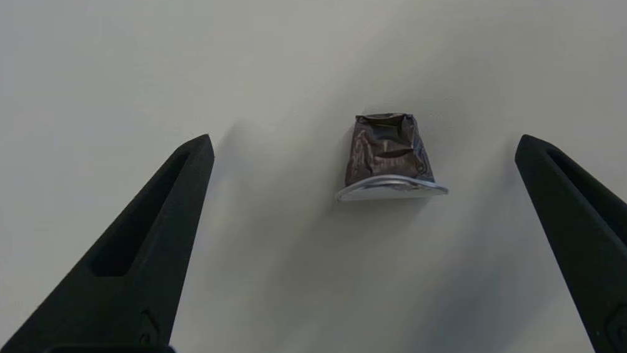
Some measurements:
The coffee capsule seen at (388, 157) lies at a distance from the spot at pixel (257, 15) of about 6.8cm.
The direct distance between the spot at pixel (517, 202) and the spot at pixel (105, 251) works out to 12.6cm.
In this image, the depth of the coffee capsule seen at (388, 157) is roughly 12.0cm.
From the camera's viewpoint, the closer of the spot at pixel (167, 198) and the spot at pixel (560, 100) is the spot at pixel (167, 198).
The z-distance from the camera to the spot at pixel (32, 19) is 15.0cm.
